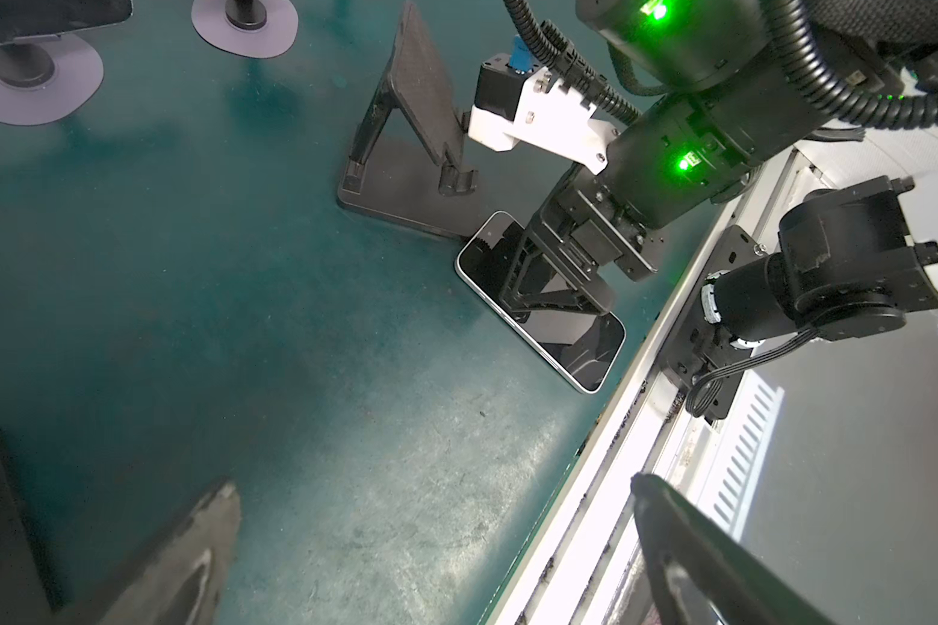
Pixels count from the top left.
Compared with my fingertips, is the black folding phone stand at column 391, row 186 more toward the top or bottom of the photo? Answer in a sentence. The black folding phone stand at column 391, row 186 is nearer the top of the photo than the fingertips.
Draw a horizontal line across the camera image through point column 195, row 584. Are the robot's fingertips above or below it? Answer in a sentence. The robot's fingertips appear above point column 195, row 584 in the camera image.
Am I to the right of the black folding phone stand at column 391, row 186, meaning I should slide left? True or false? True
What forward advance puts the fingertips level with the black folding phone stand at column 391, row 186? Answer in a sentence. Along where the gripper points, the separation between its tips and the black folding phone stand at column 391, row 186 is 26.2 centimetres.
